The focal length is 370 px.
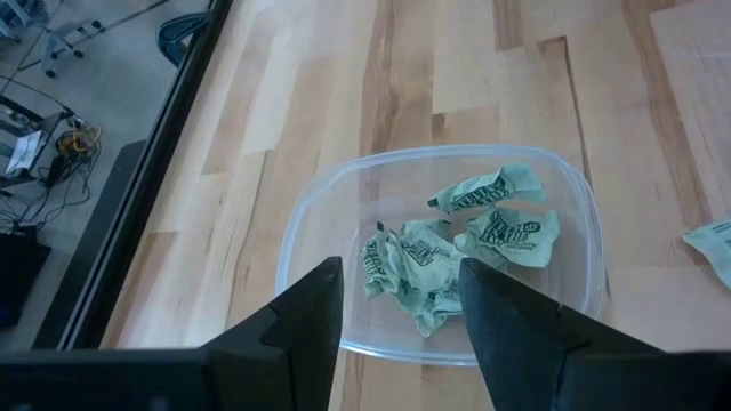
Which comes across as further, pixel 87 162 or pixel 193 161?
pixel 87 162

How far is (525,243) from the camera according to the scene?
175 millimetres

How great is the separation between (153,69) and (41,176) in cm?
102.7

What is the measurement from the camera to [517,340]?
72 millimetres

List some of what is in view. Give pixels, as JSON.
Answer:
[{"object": "clear container", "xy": [308, 217]}, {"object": "clear bin", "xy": [571, 200]}]

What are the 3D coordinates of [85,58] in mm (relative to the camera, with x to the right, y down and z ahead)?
(-2473, -1311, 3193)

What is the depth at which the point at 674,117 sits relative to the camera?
0.185 meters

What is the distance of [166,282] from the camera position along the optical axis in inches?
11.59

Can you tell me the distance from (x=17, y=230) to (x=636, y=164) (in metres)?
3.105

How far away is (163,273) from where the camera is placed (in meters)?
0.300

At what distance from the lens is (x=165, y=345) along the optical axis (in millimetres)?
266

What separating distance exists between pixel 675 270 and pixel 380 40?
25.6 centimetres

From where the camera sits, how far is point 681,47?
7.80 inches

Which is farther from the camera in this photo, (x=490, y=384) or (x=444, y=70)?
(x=444, y=70)

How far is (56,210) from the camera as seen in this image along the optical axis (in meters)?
2.242

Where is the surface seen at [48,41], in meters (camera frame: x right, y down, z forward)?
(-2.827, -1.479, 3.239)

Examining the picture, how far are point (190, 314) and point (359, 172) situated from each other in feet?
0.527

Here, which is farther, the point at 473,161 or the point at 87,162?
the point at 87,162
